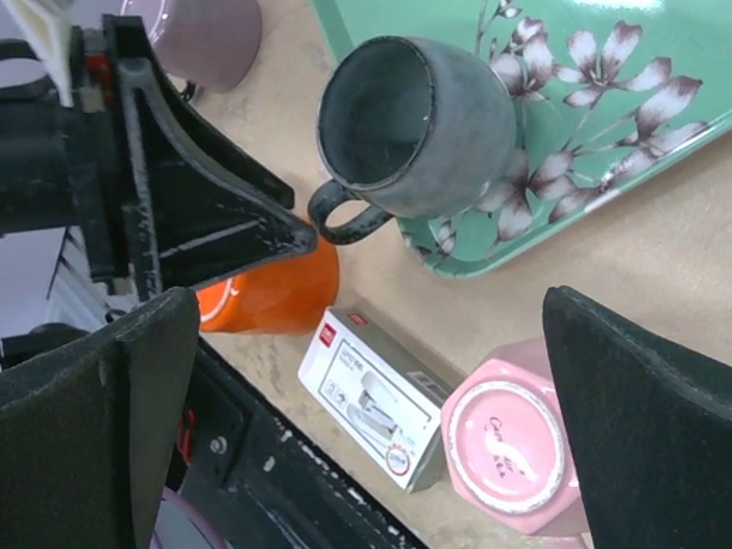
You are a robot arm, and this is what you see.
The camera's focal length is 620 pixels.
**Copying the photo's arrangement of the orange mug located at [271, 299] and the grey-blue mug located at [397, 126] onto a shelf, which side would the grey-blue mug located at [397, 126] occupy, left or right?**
Right

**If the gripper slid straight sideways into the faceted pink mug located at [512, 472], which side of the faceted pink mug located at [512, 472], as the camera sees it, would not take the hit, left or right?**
Right

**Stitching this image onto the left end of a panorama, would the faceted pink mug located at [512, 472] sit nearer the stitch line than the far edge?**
Yes

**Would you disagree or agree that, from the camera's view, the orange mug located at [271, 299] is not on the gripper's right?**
Agree

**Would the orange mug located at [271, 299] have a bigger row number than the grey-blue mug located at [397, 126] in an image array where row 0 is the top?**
Yes

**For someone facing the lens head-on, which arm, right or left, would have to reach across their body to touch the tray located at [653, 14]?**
Right

